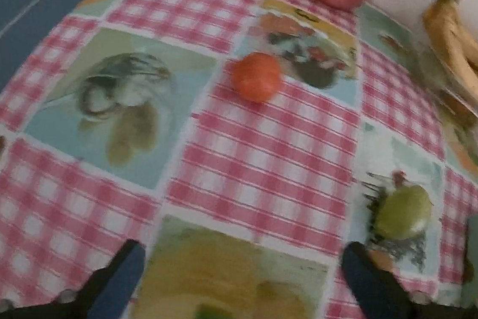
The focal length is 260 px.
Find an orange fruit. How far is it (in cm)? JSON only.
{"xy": [256, 75], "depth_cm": 16.5}
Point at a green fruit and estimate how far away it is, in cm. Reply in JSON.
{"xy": [405, 213], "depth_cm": 15.5}
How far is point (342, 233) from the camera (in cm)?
17.2
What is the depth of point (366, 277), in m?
0.08
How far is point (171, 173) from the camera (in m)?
0.16
